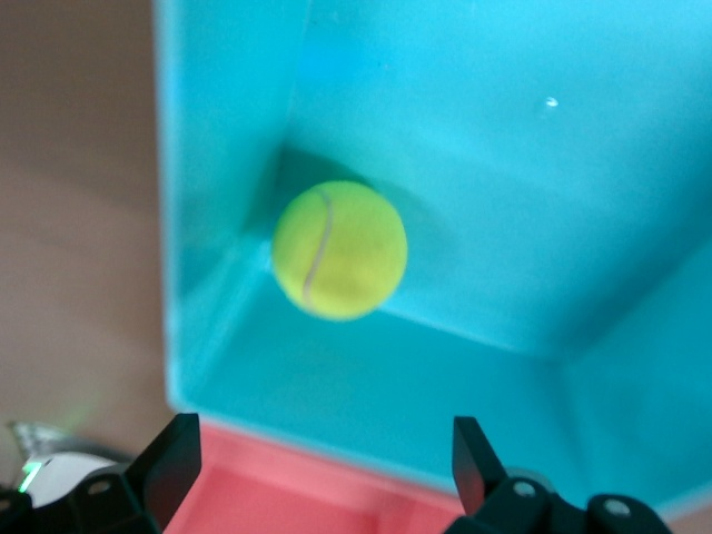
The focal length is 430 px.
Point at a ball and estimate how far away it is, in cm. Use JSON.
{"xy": [339, 250], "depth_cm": 22.4}
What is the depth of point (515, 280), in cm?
27.4
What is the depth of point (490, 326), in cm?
29.8
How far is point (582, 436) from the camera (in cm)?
27.0
